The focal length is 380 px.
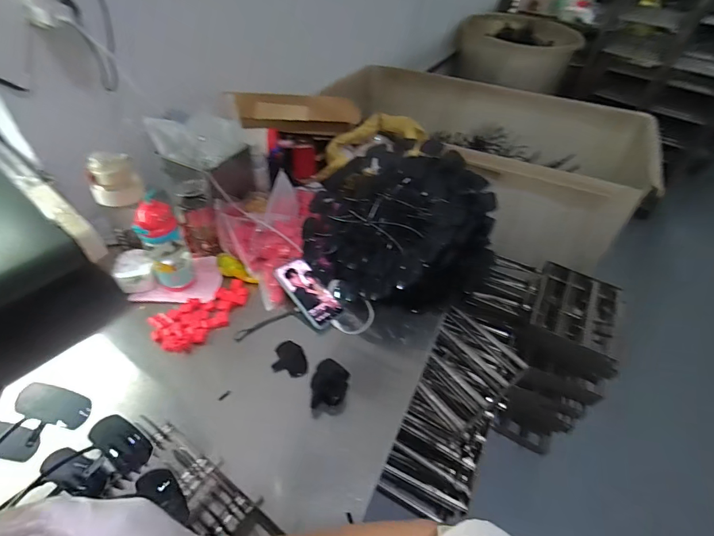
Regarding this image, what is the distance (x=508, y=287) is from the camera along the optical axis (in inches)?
51.13

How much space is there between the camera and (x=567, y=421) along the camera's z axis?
132.0 cm

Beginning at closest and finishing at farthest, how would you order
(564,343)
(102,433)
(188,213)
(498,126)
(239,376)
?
(102,433)
(188,213)
(564,343)
(239,376)
(498,126)

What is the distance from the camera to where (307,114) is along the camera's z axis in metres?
1.049

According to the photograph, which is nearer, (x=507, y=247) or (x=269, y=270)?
(x=269, y=270)

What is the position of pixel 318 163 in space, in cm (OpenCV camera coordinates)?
(-11.4, -31.3, 113.8)

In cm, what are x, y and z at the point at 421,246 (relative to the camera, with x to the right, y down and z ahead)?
(13.0, -4.3, 77.0)

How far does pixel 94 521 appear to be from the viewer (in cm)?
24.7

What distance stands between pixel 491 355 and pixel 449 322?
0.420 feet

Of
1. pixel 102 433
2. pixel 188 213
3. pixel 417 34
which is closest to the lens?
pixel 102 433

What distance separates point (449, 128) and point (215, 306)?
4.719 ft

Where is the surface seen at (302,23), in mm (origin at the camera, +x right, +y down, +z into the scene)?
(-233, -1038, 1619)

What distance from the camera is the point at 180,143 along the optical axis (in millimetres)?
843

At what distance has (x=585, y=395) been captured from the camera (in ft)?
3.989

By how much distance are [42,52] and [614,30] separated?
2.638 m

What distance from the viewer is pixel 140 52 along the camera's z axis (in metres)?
1.287

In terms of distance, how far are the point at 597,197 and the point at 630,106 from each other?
1.561 metres

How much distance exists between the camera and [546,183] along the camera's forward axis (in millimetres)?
1229

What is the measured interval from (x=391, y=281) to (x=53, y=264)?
26.36 inches

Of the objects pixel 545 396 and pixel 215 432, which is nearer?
pixel 545 396

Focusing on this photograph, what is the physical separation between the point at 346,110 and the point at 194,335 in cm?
75.1

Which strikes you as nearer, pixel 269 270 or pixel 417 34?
pixel 269 270

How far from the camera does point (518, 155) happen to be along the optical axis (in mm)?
1650
